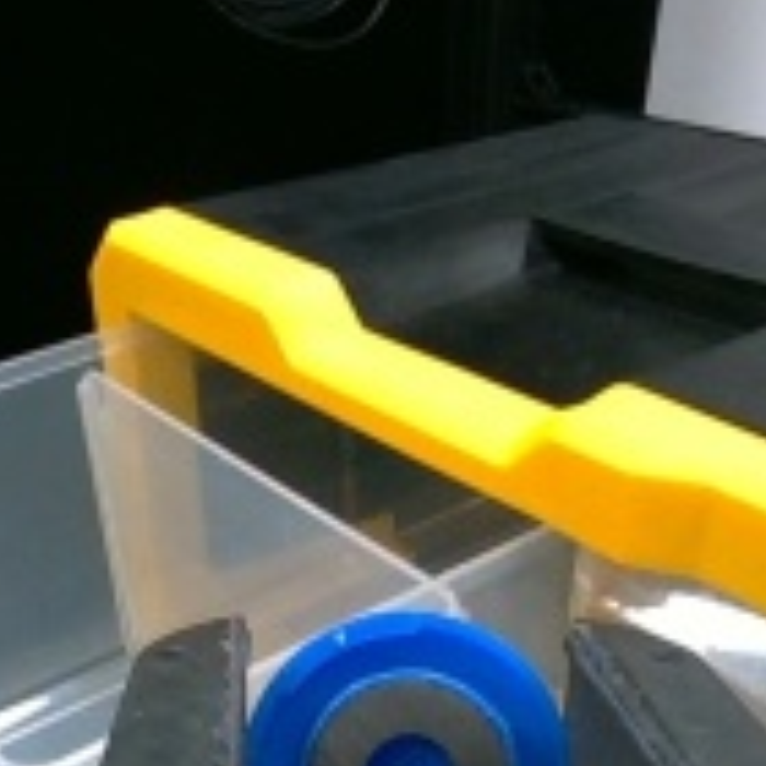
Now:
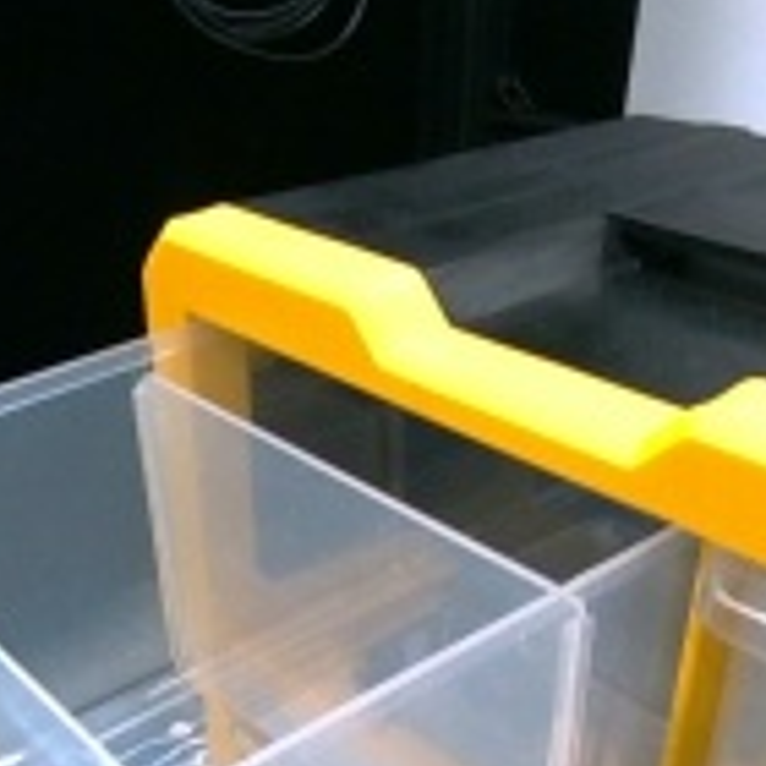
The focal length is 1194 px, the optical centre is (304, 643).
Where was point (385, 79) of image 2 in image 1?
[413, 66]
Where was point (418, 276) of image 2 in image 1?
[335, 280]
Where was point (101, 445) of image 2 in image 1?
[56, 439]
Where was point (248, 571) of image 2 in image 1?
[182, 561]
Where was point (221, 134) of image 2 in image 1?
[247, 121]
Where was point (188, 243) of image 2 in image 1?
[129, 245]
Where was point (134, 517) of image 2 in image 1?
[82, 507]
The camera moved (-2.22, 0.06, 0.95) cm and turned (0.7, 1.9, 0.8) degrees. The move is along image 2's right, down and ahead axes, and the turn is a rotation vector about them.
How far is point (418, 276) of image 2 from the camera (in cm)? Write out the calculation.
Same point in image 1: (335, 280)
Lens distortion: small
With the camera's turn undone = (335, 280) rotated by (-0.7, -1.9, -0.8) degrees = (290, 296)
Disparity in x = 290 - 418 = -128 px
Pixels from centre = 290 - 304 = -14 px
Depth = (focal length * move right - pixels from centre * move ahead) / disparity = (1194 * (-2.22) - (-14) * 0.95) / (-128) = (-2650.68 - (-13.3)) / (-128) = -2637.38 / (-128) = 20.6 cm
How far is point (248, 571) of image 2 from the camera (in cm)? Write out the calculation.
Same point in image 1: (182, 561)
Lens distortion: small
With the camera's turn undone = (182, 561) rotated by (-0.7, -1.9, -0.8) degrees = (141, 577)
Disparity in x = 141 - 248 = -107 px
Pixels from centre = 141 - 304 = -163 px
Depth = (focal length * move right - pixels from centre * move ahead) / disparity = (1194 * (-2.22) - (-163) * 0.95) / (-107) = (-2650.68 - (-154.85)) / (-107) = -2495.83 / (-107) = 23.3 cm
